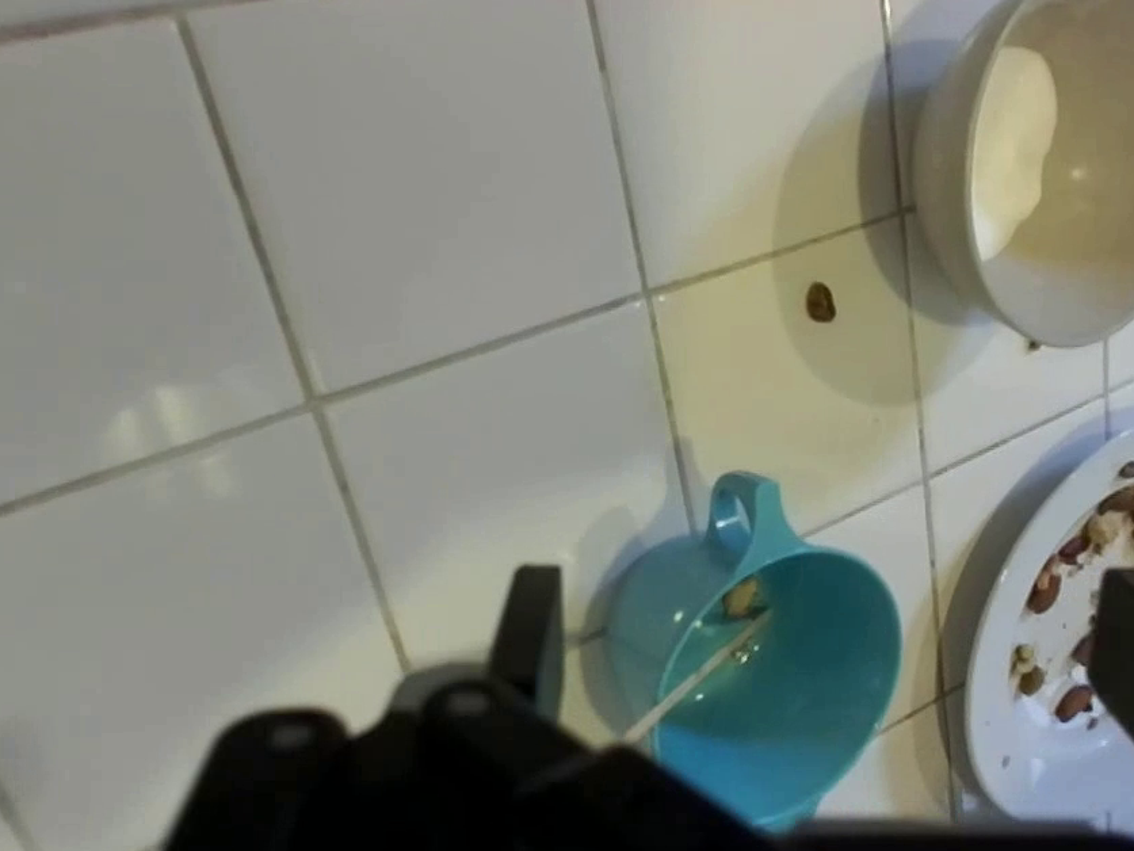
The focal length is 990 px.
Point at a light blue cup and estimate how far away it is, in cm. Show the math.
Pixel: (767, 733)
Edges: (643, 556), (860, 750)
Size in pixels = √((860 - 643)² + (750 - 556)²) = 291 px
True size ≈ 10.1 cm
Distance from the camera = focal length · true size / size in pixels = 990 · 10.1 / 291 = 34.4 cm
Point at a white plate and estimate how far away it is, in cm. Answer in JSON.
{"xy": [1056, 770], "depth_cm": 49.2}
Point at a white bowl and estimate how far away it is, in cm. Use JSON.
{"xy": [1080, 273], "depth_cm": 36.8}
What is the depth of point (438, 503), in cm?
30.8
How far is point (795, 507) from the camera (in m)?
0.381
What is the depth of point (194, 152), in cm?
25.0
